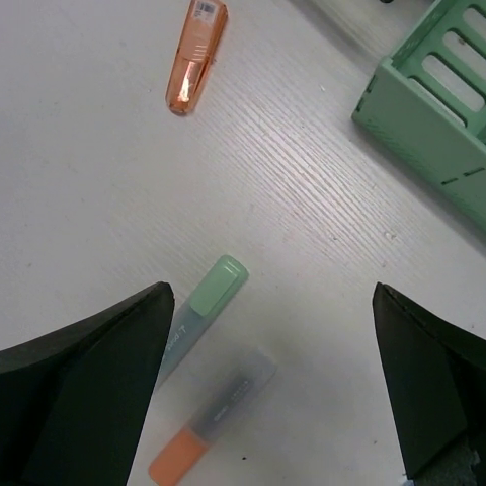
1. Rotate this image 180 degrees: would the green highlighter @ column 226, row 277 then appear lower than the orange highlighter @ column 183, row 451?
yes
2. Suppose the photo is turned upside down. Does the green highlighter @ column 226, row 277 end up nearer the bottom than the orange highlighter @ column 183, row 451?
yes
